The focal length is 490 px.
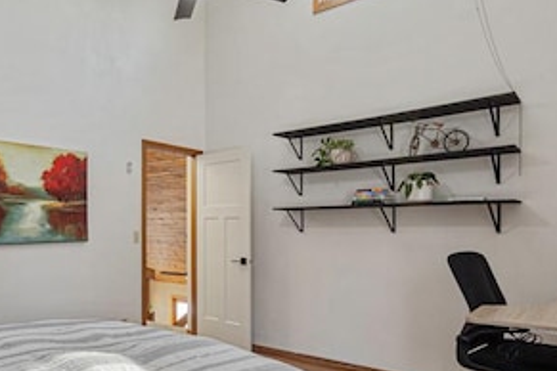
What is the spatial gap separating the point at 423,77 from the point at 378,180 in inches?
31.9

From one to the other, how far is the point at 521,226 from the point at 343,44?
1.99 m

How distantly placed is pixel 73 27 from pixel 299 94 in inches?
78.4

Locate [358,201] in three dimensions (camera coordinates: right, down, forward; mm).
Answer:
(578, 152, 3914)

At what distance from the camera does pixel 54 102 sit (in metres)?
3.73

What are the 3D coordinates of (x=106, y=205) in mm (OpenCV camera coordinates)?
(-1500, 181, 4047)

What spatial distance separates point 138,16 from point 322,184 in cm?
224

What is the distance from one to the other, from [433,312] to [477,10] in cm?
213

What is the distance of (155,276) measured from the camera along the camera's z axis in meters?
6.47

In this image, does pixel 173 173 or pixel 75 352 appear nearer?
pixel 75 352

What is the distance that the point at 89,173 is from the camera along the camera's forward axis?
12.9ft

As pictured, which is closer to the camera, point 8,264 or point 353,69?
point 8,264

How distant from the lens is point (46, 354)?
1498 millimetres

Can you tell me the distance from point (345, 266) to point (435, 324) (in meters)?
0.82

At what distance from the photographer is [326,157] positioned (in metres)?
4.24

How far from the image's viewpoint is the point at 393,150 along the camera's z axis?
402 cm

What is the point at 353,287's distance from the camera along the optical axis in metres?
4.10

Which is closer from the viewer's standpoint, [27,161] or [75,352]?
[75,352]

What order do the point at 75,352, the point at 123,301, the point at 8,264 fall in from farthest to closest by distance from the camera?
1. the point at 123,301
2. the point at 8,264
3. the point at 75,352

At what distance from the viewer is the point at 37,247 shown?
11.5 ft

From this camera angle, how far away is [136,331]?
1889 millimetres

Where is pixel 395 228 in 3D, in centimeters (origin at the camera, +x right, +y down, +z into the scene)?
(86, 36, 394)

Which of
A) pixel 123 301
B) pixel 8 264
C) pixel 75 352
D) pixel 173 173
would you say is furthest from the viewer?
pixel 173 173
